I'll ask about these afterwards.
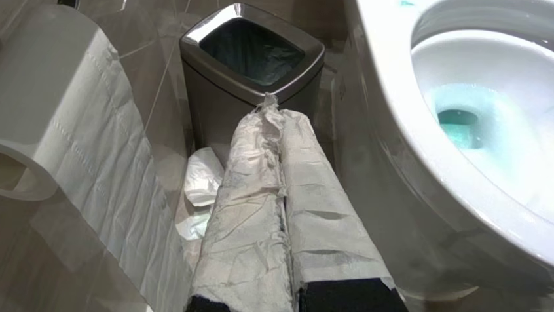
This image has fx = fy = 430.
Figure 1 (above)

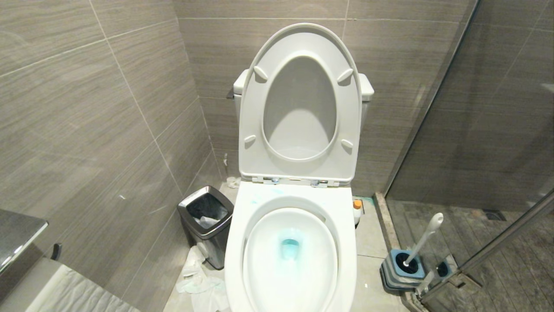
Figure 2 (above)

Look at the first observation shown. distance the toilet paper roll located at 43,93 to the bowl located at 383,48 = 424 mm
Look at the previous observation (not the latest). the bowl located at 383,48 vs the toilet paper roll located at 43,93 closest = The toilet paper roll
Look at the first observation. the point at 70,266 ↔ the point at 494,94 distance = 658 mm
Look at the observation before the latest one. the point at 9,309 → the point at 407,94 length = 451 mm
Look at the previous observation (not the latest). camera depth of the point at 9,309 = 335 mm
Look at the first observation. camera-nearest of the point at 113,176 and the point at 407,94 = The point at 113,176
